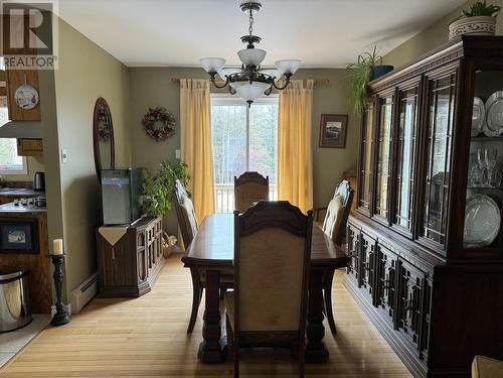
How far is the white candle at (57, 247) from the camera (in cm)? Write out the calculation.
Edges: (57, 238), (58, 255)
Physical span ≈ 13.5 cm
Span in the image = √((58 - 57)² + (255 - 238)²) = 17 px
Focal length ≈ 350 px
Depth = focal length × physical span / span in the image = 350 × 13.5 / 17 = 277.9 cm
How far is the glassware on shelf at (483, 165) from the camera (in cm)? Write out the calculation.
Edges: (481, 148), (484, 187)
Physical span ≈ 23.3 cm
Span in the image = √((484 - 481)² + (187 - 148)²) = 39 px
Depth = focal length × physical span / span in the image = 350 × 23.3 / 39 = 209.1 cm
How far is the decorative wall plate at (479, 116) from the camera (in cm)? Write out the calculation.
Edges: (479, 97), (476, 135)
Physical span ≈ 22.6 cm
Span in the image = √((479 - 476)² + (135 - 97)²) = 38 px
Depth = focal length × physical span / span in the image = 350 × 22.6 / 38 = 208.2 cm
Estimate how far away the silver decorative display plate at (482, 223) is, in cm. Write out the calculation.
Edges: (480, 193), (480, 247)
Physical span ≈ 33.1 cm
Span in the image = 247 - 193 = 54 px
Depth = focal length × physical span / span in the image = 350 × 33.1 / 54 = 214.5 cm
